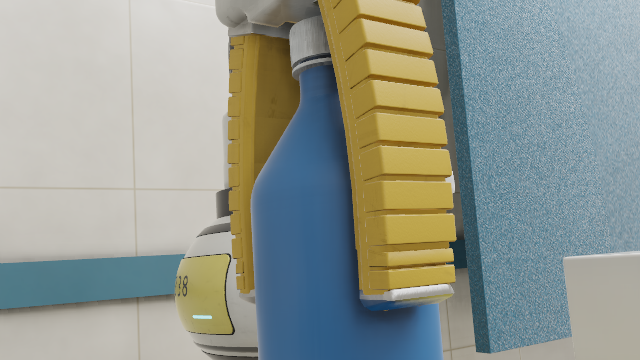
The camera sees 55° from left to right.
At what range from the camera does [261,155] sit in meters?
0.27

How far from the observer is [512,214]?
4.419 ft

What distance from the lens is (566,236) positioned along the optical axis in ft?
4.74

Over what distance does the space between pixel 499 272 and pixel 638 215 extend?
1.936 feet

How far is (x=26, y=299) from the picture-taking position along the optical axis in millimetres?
961

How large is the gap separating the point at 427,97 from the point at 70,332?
95.3cm

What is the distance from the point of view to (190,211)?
1152 mm

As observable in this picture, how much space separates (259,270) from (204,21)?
1.08 metres

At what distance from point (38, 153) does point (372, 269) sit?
3.139 ft

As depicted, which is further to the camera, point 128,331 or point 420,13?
point 128,331

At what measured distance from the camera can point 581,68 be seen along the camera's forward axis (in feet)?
5.21

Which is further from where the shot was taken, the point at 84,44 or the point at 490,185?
the point at 490,185

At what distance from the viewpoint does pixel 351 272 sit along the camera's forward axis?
0.21 meters

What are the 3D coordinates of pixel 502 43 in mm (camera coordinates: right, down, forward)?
(424, -317, 1419)

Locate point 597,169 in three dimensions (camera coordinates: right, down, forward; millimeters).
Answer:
(708, -27, 1559)

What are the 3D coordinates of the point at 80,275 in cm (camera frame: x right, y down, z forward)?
(-39.6, 15.8, 101.1)

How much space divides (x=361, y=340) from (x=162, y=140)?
99.3 cm

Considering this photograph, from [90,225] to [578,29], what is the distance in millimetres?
1301

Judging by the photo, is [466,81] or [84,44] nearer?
[84,44]

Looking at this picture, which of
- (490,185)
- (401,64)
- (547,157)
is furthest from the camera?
(547,157)

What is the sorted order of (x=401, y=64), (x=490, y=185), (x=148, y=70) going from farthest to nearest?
(x=490, y=185), (x=148, y=70), (x=401, y=64)

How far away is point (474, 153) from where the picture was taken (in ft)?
4.29

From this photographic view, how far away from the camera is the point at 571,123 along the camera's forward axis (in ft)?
5.00
